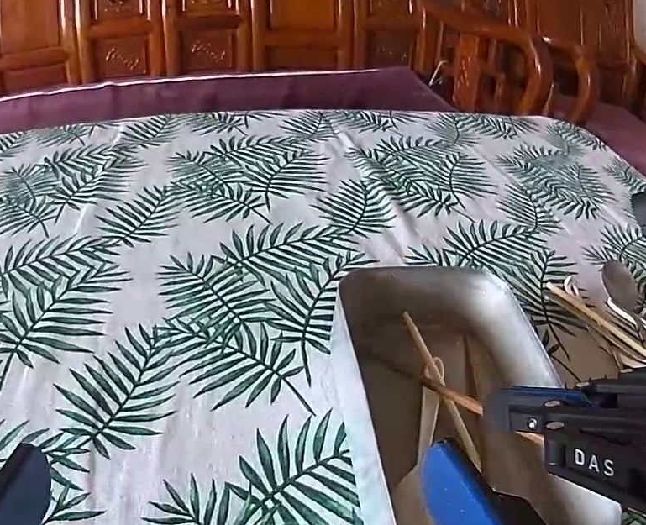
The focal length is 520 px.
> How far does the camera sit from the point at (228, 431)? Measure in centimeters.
roughly 28.8cm
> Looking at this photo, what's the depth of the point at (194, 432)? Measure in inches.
roughly 11.2in
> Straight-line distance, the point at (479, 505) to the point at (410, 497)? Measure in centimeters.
roughly 17.2cm
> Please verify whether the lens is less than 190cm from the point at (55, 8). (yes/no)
yes
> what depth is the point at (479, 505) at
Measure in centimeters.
roughly 9.3cm
